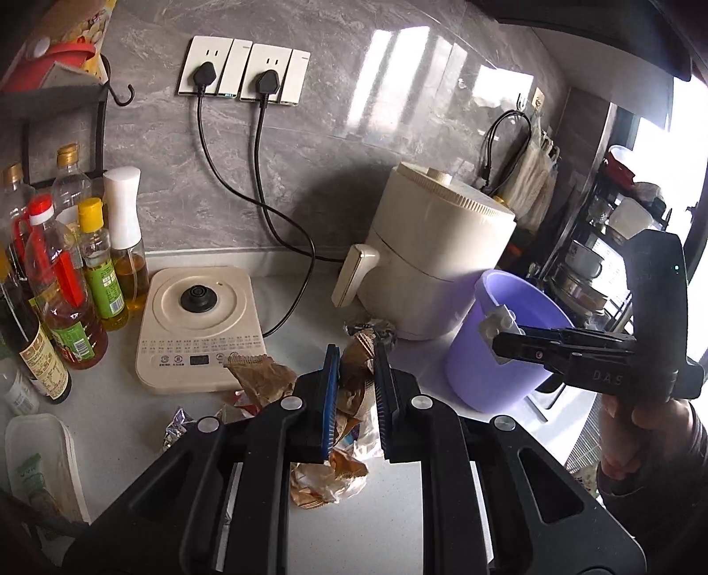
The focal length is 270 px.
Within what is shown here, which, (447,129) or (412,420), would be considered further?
(447,129)

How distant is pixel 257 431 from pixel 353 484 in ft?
0.665

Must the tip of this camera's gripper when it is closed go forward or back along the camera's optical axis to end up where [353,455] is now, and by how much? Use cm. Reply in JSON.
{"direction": "forward", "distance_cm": 11.5}

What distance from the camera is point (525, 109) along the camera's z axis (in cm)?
52.8

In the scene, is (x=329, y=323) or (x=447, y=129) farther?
(x=447, y=129)

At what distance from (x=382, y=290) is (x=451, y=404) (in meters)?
0.210

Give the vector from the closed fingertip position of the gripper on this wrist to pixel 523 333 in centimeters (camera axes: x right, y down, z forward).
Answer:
(13.5, 0.5, 5.4)

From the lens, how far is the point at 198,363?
0.273m

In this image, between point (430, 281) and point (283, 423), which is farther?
point (430, 281)

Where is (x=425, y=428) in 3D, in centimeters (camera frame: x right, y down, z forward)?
(2.1, 4.2, 6.8)

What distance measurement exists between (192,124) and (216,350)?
309 millimetres

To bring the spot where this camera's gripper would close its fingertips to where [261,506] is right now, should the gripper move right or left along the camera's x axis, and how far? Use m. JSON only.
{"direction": "left", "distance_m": 0.019}

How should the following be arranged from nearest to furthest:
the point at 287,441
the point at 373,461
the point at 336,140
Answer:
the point at 287,441
the point at 373,461
the point at 336,140

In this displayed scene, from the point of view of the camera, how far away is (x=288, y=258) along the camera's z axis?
0.491m

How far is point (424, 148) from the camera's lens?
0.492 meters

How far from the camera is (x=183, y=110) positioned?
0.261 m

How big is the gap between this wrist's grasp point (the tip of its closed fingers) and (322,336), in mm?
286

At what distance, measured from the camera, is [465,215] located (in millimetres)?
323

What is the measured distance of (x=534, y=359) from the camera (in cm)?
15.4

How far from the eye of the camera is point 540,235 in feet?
2.410

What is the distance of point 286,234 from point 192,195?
0.605 ft

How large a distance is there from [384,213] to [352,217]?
113 millimetres

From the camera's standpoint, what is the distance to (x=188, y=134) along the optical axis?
0.288m

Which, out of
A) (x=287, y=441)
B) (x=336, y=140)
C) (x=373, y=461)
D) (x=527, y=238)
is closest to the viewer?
(x=287, y=441)

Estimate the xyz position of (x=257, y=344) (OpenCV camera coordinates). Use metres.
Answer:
(-0.121, 0.077, 0.325)

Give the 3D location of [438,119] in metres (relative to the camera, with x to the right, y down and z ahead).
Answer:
(0.171, -0.331, 0.458)

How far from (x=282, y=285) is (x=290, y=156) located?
22.4 cm
